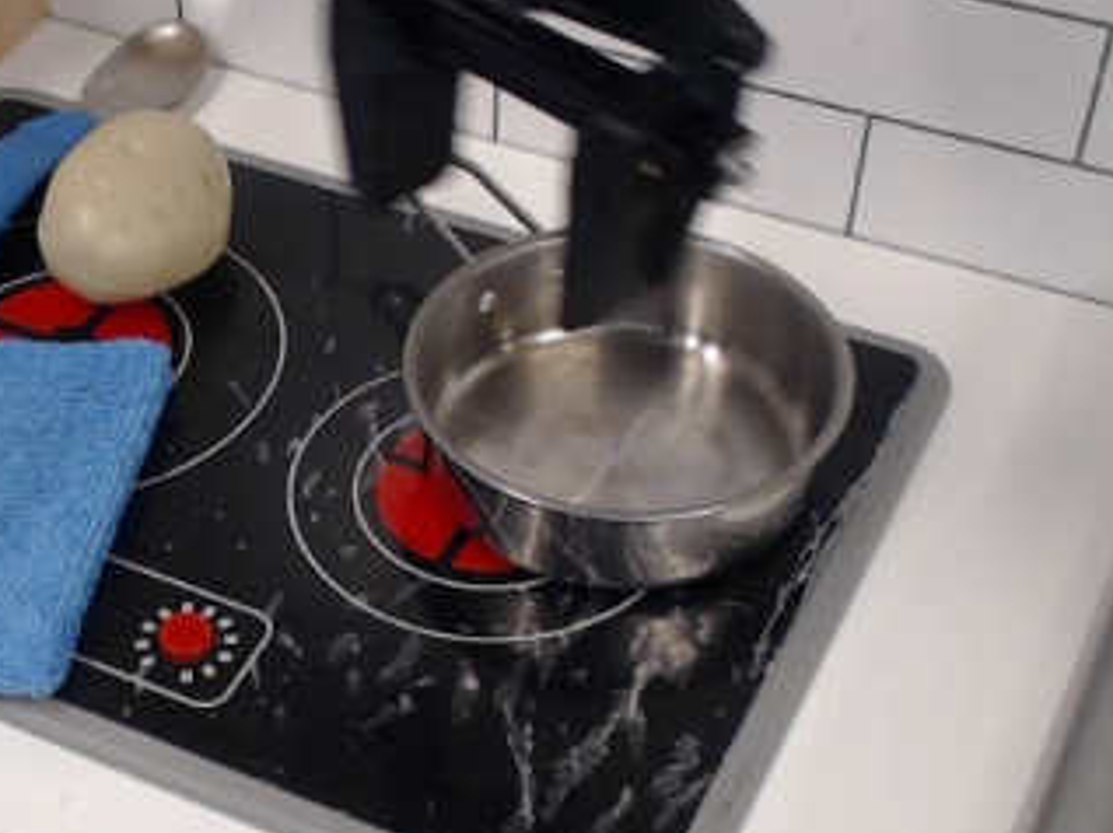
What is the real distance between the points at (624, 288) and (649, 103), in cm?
4.5
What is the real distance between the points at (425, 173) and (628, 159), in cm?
8.0
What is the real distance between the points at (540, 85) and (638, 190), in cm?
3.2
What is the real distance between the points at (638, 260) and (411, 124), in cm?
5.8
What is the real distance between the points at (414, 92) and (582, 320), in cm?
6.1
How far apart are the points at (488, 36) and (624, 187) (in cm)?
4.5
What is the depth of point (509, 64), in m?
0.394
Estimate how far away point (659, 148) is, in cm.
36.9
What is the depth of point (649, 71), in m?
0.370
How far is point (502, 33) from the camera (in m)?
0.393
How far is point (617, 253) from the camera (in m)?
0.383
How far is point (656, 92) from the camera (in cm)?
36.7
